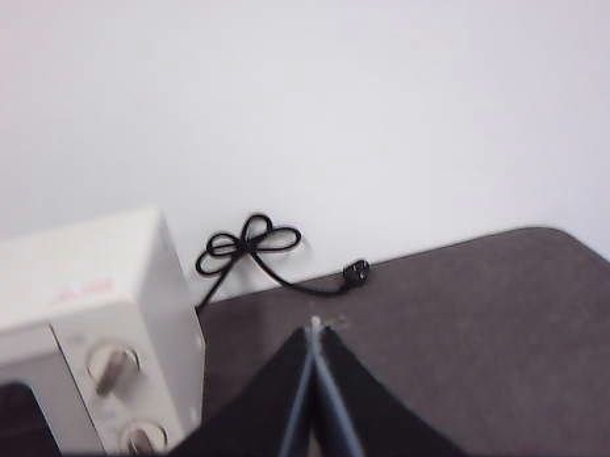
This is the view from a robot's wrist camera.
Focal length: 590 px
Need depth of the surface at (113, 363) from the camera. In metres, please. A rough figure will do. I'd estimate 0.45 metres.
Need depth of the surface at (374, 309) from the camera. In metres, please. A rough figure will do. I'd estimate 0.75 metres.
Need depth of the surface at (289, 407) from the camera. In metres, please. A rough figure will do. I'd estimate 0.09 metres.
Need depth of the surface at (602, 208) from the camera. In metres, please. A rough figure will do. I'd estimate 0.90 metres.
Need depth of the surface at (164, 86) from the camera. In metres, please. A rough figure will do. I'd estimate 0.75 metres.
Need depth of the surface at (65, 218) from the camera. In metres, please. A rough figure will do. I'd estimate 0.80 metres.
